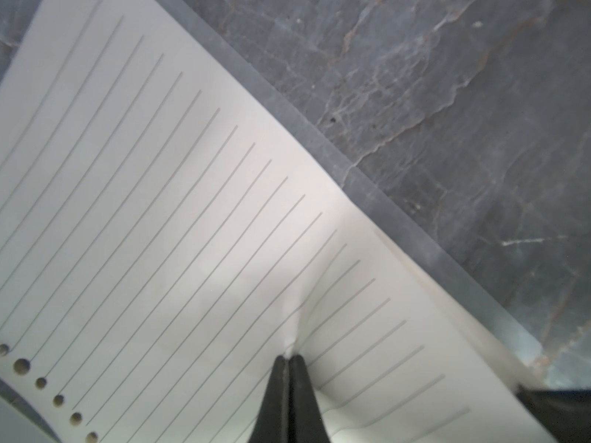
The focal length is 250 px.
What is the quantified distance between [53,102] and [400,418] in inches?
6.90

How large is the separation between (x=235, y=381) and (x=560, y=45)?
0.169 m

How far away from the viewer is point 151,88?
0.092m

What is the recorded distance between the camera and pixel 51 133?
97 mm

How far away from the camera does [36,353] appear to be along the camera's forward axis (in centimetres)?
10.2

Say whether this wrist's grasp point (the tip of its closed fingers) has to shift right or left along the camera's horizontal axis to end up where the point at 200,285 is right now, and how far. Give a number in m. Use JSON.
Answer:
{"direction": "left", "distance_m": 0.035}

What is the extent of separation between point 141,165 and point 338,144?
0.076m

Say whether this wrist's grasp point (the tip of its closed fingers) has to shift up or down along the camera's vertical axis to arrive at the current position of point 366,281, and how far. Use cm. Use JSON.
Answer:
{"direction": "up", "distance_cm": 3.0}

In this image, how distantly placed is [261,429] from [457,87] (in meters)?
0.121

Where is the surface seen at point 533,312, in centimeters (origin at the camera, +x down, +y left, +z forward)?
(3.3, -9.1, 9.7)

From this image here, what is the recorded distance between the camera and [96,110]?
3.74 inches

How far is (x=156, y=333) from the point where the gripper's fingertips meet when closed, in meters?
0.055

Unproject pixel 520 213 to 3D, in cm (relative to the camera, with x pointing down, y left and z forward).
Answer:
(-0.3, -8.4, 9.5)

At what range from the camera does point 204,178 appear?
0.093 meters

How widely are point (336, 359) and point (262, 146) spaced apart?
0.080m

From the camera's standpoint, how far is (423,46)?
93 mm

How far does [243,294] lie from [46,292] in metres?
0.082

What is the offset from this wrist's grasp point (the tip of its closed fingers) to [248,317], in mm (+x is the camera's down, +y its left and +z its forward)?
(-16, 17, 2)

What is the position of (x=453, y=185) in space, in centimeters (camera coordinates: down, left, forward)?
(-1.3, -6.0, 9.5)

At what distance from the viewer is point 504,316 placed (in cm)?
9.7

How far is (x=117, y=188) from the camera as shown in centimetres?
9.5

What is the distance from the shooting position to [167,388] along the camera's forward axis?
3.94 inches
